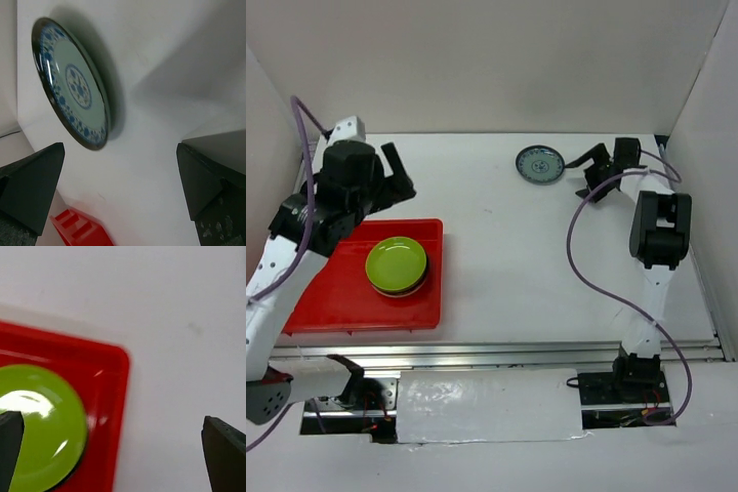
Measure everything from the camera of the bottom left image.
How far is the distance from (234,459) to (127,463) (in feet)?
1.267

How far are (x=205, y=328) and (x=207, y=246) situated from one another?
0.469 feet

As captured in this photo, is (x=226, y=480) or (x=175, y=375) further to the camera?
(x=175, y=375)

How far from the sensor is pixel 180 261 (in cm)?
55.0

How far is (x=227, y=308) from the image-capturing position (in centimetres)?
56.4

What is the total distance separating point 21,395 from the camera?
0.401 meters

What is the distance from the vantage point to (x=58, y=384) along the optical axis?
409mm

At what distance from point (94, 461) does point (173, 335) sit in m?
0.229

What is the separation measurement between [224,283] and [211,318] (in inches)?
2.75

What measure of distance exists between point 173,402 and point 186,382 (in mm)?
39

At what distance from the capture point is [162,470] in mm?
488

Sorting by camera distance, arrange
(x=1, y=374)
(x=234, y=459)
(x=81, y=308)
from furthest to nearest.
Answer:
(x=81, y=308) > (x=1, y=374) > (x=234, y=459)

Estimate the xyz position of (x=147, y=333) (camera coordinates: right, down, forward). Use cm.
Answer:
(3.8, -5.3, 51.4)

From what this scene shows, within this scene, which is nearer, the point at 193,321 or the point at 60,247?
the point at 60,247

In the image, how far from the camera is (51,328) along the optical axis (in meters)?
0.473

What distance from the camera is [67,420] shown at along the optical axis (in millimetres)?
408

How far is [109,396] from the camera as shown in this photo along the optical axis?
0.439 meters

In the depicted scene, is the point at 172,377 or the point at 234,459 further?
the point at 172,377

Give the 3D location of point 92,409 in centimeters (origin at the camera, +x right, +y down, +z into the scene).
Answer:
(-4.1, 5.6, 46.4)

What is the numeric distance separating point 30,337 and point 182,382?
0.244m

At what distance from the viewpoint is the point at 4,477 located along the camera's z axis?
0.128m

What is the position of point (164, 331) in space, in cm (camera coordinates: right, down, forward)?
(6.5, -5.7, 52.3)

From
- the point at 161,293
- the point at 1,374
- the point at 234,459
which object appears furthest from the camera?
the point at 161,293
